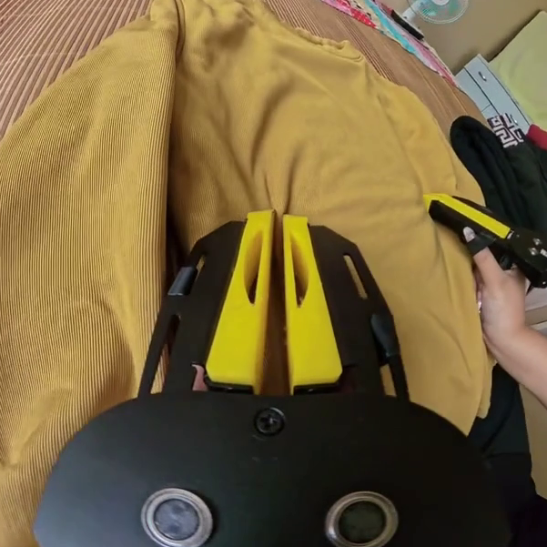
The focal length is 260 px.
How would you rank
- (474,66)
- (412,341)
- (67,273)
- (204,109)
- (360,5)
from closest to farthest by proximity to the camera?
(67,273) < (204,109) < (412,341) < (360,5) < (474,66)

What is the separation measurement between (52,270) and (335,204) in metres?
0.23

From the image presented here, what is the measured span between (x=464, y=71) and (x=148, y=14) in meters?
3.08

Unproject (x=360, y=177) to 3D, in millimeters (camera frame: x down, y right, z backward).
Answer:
(-103, 97, -259)

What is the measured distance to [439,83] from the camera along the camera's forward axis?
76.4 cm

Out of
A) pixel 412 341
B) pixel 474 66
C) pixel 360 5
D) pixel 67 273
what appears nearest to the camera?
pixel 67 273

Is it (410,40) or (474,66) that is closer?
(410,40)

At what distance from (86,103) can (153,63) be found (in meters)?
0.06

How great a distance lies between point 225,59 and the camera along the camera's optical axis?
0.20 meters

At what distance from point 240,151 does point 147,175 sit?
97 mm

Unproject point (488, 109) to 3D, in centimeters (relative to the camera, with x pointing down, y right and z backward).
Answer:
(-145.1, 208.6, -158.3)

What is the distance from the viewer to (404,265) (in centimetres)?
25.4

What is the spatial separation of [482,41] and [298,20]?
2792mm

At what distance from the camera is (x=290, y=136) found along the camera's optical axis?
22.6cm

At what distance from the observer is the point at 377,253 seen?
0.782 ft

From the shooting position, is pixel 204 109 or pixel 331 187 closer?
pixel 204 109

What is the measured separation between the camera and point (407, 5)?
99.8 centimetres

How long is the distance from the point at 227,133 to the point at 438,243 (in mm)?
294

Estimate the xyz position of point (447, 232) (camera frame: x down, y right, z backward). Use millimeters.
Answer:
(-50, 253, -322)

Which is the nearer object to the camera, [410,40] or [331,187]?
[331,187]

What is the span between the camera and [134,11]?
176mm

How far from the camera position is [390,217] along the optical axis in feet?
0.87

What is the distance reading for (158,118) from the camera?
126 mm
